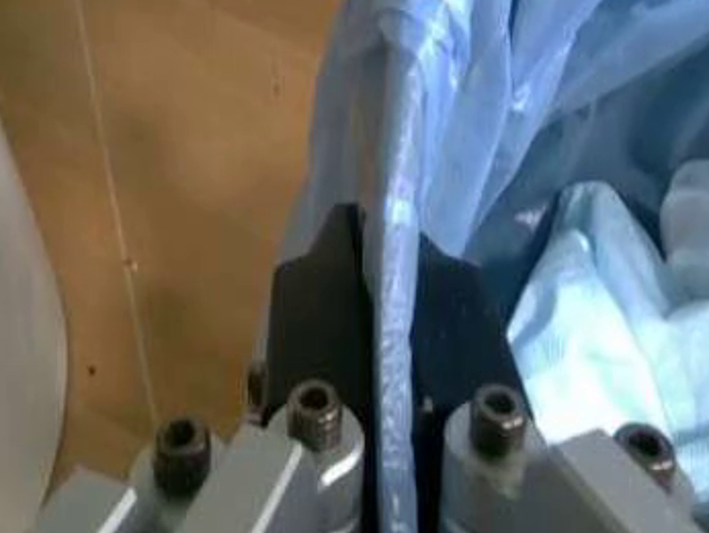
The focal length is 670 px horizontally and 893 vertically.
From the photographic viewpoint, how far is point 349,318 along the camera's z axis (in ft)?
0.349

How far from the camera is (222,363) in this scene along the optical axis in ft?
1.656

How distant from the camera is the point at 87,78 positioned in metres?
0.587

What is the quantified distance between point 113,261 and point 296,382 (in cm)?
47.0

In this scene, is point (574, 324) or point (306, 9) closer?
point (574, 324)

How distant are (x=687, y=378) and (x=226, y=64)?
0.480 metres

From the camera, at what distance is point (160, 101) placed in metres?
0.593

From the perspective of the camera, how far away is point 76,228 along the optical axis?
20.98 inches

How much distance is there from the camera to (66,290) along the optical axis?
0.513 meters

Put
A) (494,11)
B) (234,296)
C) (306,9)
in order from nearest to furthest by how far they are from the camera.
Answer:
(494,11)
(234,296)
(306,9)

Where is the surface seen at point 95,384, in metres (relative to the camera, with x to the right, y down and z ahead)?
(-0.194, 0.066, 0.488)

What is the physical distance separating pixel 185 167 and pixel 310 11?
183 mm

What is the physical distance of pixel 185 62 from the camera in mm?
613

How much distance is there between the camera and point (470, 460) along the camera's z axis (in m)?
0.088

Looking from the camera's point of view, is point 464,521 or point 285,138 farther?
point 285,138

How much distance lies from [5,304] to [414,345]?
0.335m

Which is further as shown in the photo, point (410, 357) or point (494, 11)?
point (494, 11)

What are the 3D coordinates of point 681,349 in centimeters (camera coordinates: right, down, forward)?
(11.2, 2.1, 23.6)

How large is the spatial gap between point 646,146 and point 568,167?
0.027 metres

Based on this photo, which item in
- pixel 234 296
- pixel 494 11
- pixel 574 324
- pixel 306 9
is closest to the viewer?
pixel 494 11

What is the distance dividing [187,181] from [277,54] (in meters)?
0.136

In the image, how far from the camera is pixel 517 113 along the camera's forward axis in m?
0.185

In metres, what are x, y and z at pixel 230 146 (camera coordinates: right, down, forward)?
(-0.110, -0.080, 0.585)
